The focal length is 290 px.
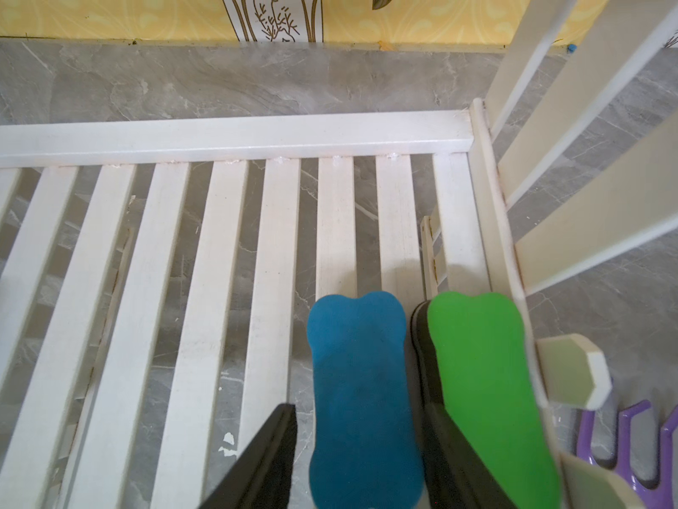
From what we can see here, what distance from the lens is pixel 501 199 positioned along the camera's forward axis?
133 mm

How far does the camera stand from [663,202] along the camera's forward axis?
62 mm

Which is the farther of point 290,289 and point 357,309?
point 290,289

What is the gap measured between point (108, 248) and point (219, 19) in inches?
15.27

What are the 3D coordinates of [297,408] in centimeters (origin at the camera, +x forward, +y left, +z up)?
(23.7, 3.3, -11.8)

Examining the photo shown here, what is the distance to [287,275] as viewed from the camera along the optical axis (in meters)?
0.141

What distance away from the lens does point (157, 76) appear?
0.375 meters

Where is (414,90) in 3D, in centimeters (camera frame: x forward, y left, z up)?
(35.1, -9.5, 18.9)

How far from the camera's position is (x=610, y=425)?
0.723 ft

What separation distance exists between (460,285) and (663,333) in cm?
26.5

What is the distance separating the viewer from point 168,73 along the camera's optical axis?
376mm

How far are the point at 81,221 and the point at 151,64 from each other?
316 millimetres

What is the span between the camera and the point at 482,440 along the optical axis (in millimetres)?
95

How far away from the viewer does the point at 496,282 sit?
12.6 cm

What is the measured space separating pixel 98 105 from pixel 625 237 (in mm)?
492

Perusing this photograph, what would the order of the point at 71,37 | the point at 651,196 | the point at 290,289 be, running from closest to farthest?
the point at 651,196, the point at 290,289, the point at 71,37
